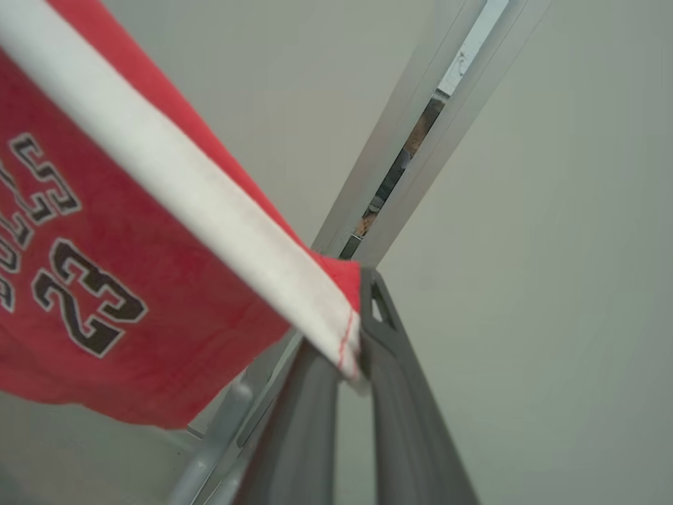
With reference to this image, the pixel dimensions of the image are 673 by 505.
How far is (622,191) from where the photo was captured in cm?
33.5

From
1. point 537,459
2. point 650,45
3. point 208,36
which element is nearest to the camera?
point 650,45

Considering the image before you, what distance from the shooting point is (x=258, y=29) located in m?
0.354

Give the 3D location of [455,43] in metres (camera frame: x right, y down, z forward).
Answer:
(0.114, -0.201, 0.326)

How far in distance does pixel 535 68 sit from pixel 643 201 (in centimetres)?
17.3

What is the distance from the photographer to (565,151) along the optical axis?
0.337 metres

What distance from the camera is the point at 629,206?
1.110ft

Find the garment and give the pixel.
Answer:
[70,231]

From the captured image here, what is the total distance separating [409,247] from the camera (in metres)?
0.408

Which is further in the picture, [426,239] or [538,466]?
[538,466]

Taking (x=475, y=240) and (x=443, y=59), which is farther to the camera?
(x=475, y=240)

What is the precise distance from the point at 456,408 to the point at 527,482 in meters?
0.168

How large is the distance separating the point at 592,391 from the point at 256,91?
1.777 feet

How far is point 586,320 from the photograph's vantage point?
1.288ft

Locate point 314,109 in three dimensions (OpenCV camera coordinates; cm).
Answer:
(-2.3, -15.4, 37.2)

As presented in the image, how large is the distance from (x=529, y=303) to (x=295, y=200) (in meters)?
0.302

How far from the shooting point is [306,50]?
1.151 feet

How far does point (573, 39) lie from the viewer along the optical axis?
29.8 centimetres
